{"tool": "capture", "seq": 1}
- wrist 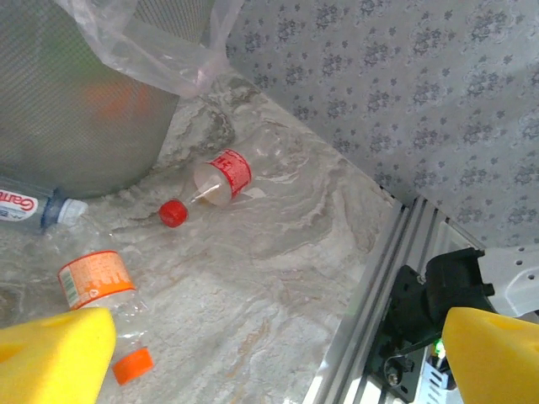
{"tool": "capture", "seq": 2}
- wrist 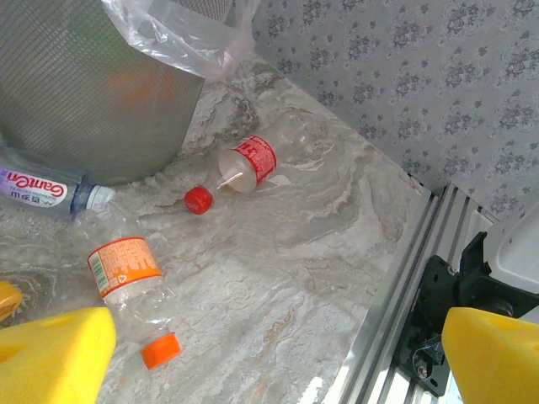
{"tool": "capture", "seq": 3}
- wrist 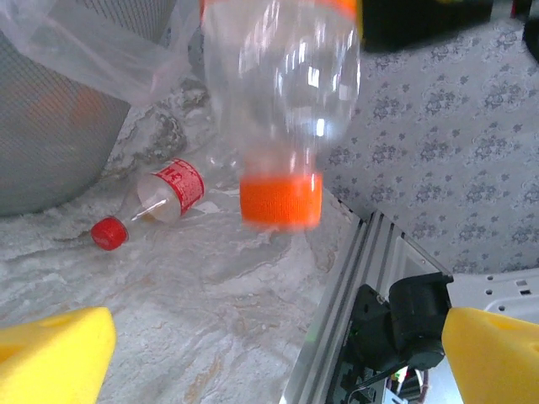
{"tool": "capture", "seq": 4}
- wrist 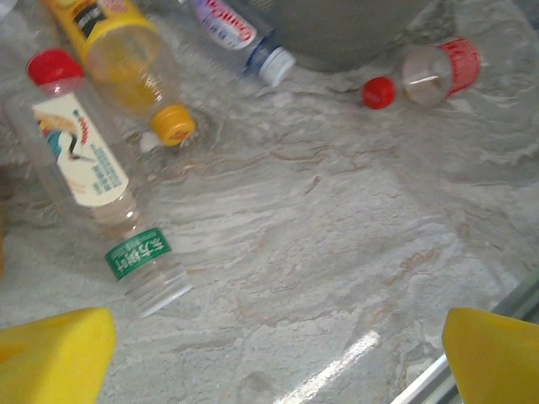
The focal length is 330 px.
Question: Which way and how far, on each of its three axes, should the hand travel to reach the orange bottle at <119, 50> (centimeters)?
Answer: left by 11.7 cm, up by 6.9 cm and forward by 19.4 cm

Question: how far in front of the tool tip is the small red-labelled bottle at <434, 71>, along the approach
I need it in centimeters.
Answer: 29.0 cm

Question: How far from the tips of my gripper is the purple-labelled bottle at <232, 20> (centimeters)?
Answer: 26.4 cm

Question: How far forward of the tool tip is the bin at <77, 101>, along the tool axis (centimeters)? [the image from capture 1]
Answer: 20.4 cm

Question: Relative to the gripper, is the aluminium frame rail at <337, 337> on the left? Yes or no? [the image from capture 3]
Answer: no

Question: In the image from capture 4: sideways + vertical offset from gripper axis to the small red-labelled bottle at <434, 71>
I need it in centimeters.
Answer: right by 15.8 cm and up by 4.9 cm

